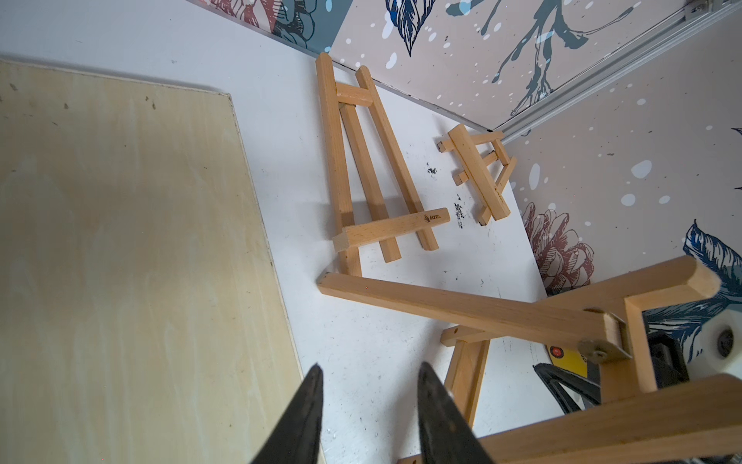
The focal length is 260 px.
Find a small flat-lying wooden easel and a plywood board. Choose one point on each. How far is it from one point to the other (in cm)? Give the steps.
Small flat-lying wooden easel: at (462, 144), depth ≈ 50.5 cm
Plywood board: at (150, 366), depth ≈ 16.8 cm
Offset across the image ≈ 39.7 cm
Depth offset = 50.5 - 16.8 = 33.7 cm
Straight-line distance = sqrt(offset across the image^2 + depth offset^2) = sqrt(39.7^2 + 33.7^2) = 52.1 cm
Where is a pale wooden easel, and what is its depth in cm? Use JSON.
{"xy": [647, 424], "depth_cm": 10.8}
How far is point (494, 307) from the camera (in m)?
0.16
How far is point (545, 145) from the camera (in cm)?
68.9
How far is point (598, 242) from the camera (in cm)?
59.6
